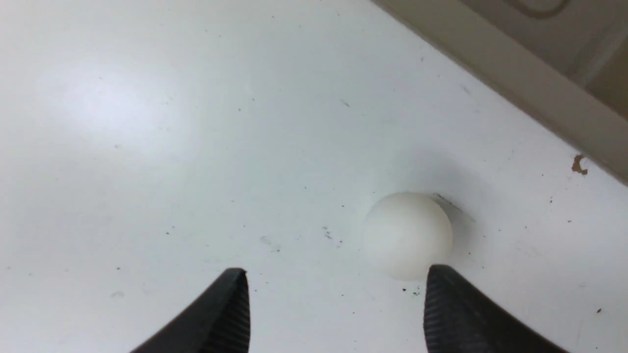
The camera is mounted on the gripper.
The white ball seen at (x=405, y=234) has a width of 4 cm.
